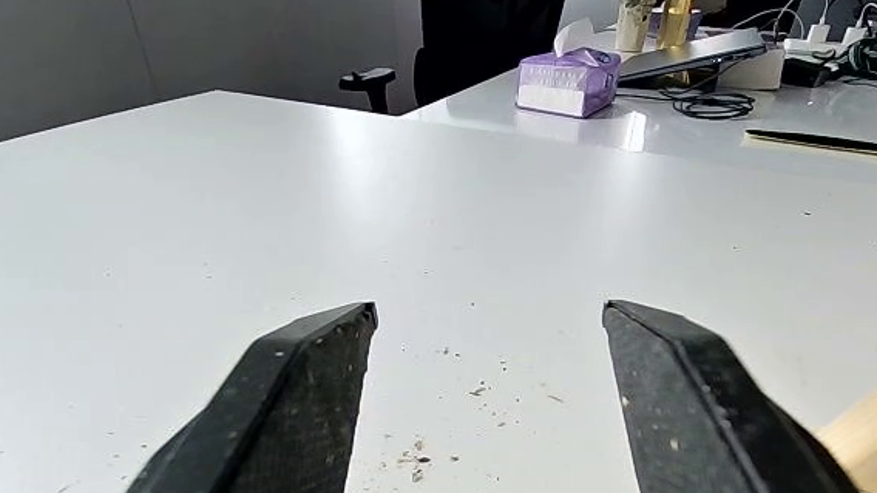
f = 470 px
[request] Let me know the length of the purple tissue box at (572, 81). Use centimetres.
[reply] about 12.3 centimetres
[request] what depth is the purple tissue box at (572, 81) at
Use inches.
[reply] about 21.8 inches
